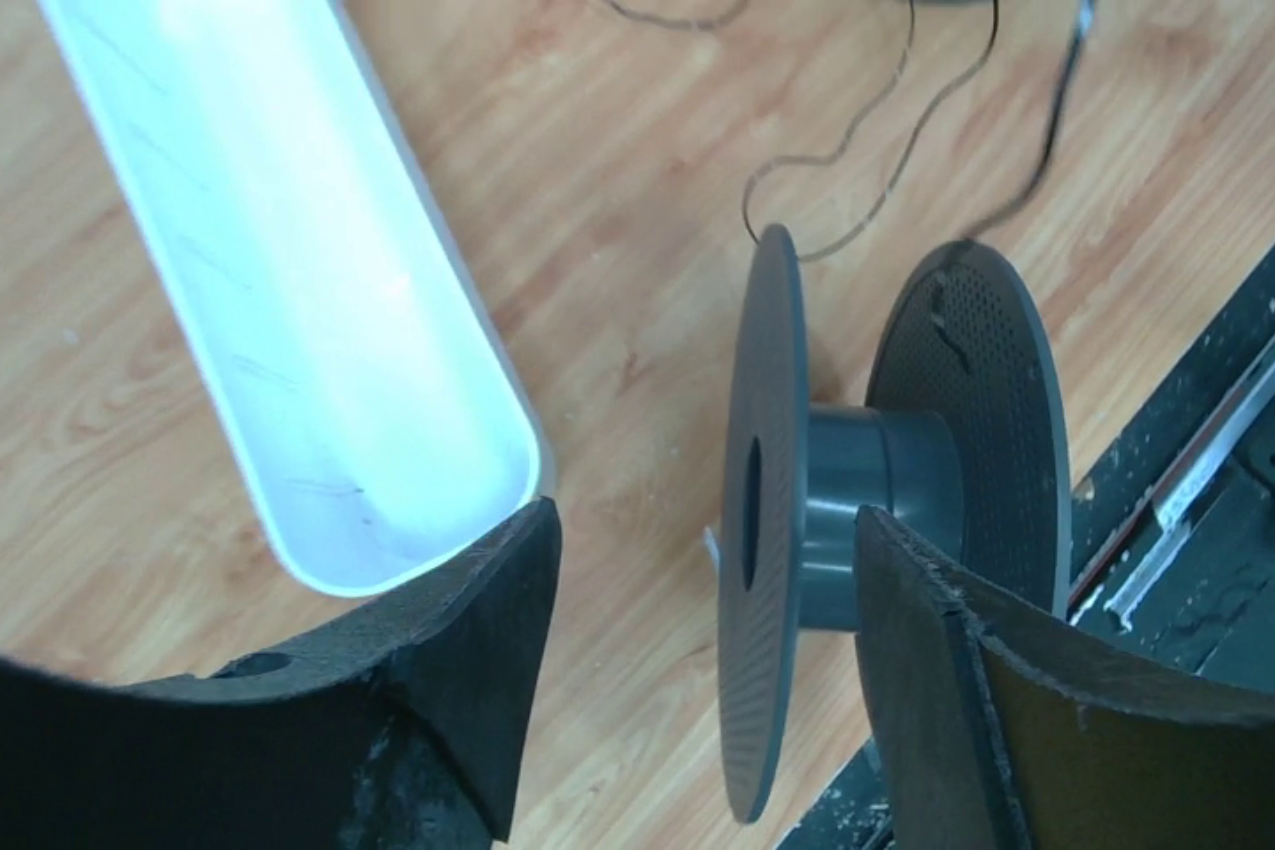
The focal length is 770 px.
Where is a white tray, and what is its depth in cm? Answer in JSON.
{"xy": [376, 417], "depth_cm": 36.4}
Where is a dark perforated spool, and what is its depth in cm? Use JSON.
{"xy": [804, 455], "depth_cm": 18.0}
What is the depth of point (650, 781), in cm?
35.1
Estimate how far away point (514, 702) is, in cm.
11.7
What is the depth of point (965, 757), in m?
0.09
